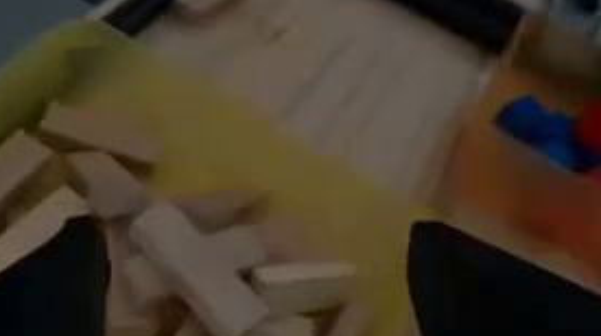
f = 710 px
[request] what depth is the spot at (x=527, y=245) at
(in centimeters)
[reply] roughly 52.5 centimeters
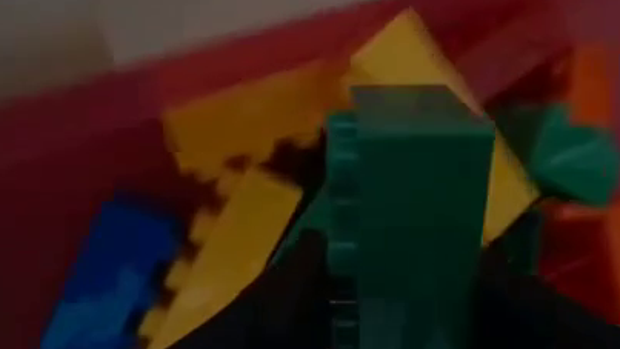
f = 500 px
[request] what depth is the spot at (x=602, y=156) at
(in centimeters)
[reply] roughly 15.0 centimeters
